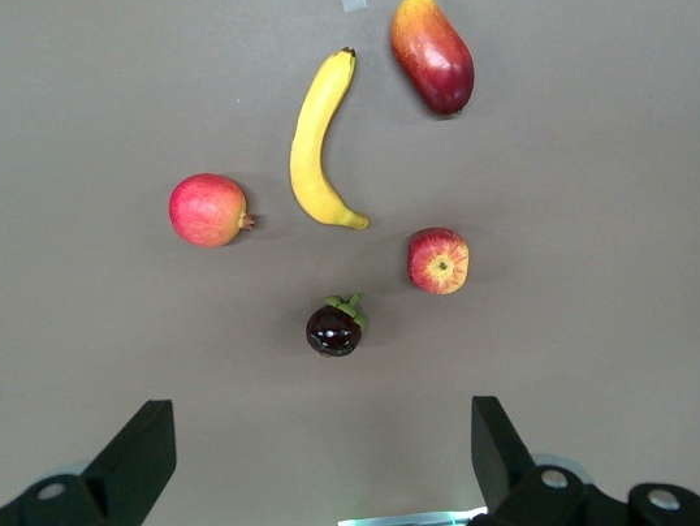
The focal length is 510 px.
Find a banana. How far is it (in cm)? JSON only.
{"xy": [318, 197], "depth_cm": 52.9}
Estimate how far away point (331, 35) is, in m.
0.52
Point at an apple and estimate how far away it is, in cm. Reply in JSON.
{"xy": [439, 251], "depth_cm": 51.1}
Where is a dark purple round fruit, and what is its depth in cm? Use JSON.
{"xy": [332, 331], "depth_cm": 54.3}
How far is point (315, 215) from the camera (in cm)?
53.7
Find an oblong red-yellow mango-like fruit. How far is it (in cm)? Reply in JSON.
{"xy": [430, 51], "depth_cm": 47.7}
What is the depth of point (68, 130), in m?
0.54
